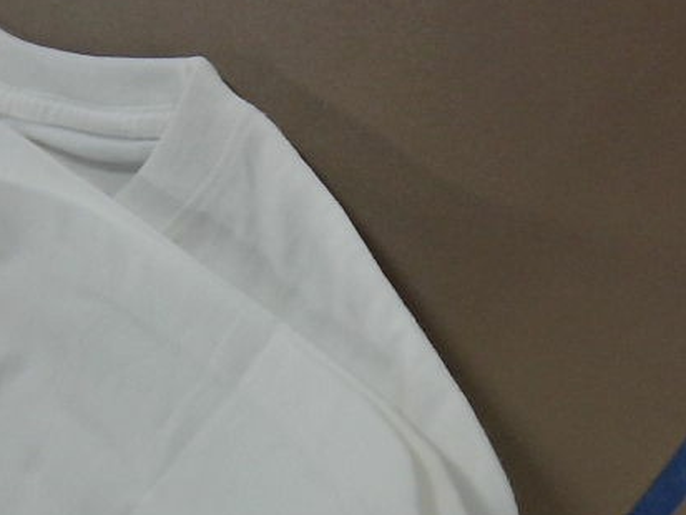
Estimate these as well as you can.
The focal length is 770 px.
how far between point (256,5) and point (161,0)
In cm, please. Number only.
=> 3.3
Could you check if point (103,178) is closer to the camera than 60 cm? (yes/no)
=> yes
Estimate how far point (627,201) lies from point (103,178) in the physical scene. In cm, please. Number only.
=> 17.0
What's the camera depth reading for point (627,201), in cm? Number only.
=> 23.0
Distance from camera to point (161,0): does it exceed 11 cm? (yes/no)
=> yes
